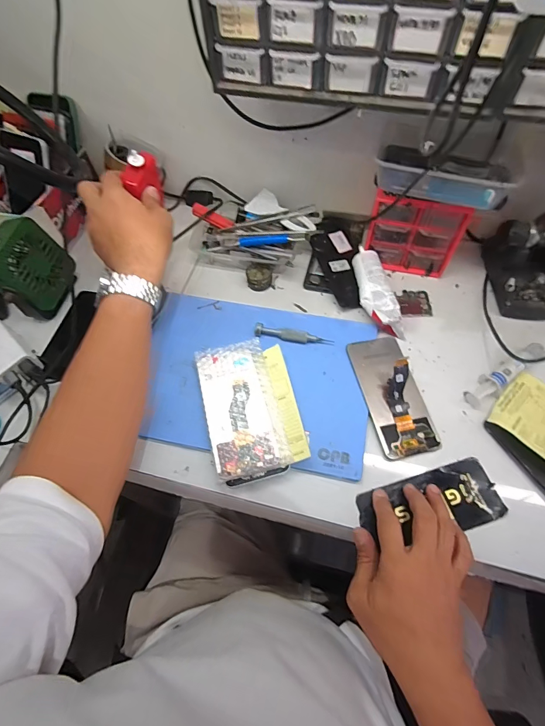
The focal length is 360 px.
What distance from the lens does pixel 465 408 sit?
0.45 metres

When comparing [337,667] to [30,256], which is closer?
[337,667]

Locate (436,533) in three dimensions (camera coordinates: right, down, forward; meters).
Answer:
(0.158, 0.165, 0.341)

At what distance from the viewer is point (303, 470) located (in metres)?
0.41

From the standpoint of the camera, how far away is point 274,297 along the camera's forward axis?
0.55m

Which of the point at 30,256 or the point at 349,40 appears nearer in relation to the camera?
the point at 349,40

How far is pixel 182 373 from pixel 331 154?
1.456 ft

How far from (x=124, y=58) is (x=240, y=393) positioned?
0.56 m

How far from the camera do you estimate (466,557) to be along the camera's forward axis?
34.1cm

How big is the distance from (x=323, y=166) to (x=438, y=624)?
0.64 metres

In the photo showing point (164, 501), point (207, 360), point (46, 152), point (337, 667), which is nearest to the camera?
point (337, 667)

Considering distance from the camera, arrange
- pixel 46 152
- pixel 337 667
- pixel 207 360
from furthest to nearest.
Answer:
pixel 46 152, pixel 207 360, pixel 337 667

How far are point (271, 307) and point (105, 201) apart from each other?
0.816 ft

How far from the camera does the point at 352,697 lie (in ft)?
0.99

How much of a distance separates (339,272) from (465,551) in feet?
1.28

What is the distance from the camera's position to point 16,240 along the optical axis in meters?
0.48

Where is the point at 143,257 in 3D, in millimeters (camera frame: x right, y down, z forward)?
(-138, -112, 395)

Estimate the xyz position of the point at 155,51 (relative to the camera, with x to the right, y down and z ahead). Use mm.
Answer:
(-180, -480, 580)

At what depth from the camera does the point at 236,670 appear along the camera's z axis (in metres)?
0.28

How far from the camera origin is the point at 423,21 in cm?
31.9

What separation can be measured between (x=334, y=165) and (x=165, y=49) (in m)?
0.31

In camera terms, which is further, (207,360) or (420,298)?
(420,298)

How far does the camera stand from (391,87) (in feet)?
1.19
